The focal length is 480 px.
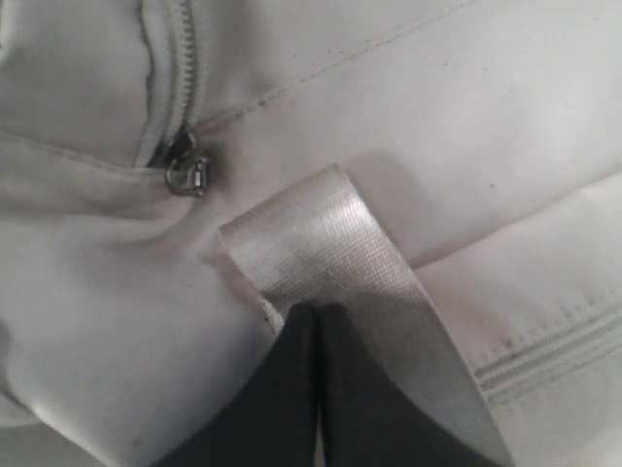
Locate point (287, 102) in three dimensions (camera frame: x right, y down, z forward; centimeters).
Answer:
(-0.6, -3.1, 13.5)

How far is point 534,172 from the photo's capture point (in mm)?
135

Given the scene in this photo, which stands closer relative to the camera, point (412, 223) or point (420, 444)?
point (420, 444)

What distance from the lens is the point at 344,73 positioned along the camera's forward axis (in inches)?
5.31

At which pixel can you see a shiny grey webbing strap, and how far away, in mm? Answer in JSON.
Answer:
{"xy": [329, 252], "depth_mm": 116}

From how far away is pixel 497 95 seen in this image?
0.446ft

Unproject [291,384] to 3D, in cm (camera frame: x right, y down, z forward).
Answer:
(-0.3, 2.9, 8.0)

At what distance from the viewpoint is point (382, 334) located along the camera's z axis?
4.58 inches

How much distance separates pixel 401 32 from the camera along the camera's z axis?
5.34 inches

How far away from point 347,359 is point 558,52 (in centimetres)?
10.8

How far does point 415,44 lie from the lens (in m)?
0.136

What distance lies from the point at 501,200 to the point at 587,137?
0.030m

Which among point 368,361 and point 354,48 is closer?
point 368,361

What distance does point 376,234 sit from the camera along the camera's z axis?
11.6cm

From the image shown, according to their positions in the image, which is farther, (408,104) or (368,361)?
(408,104)

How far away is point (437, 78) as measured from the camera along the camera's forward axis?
13.6 centimetres

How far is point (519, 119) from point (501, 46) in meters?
0.021

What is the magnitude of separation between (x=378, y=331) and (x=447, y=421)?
2.7 cm
